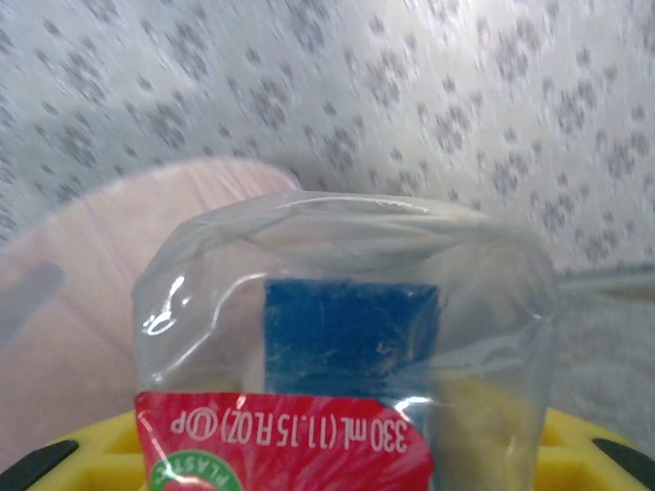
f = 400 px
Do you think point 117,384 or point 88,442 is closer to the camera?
Point 88,442.
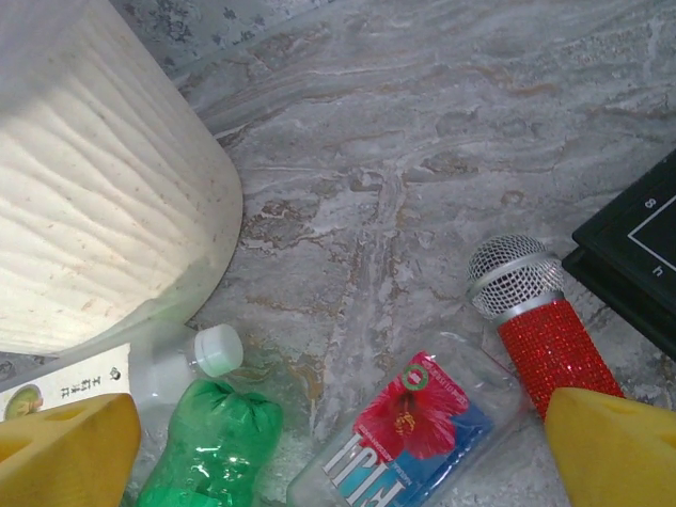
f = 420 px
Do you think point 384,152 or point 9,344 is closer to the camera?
Point 9,344.
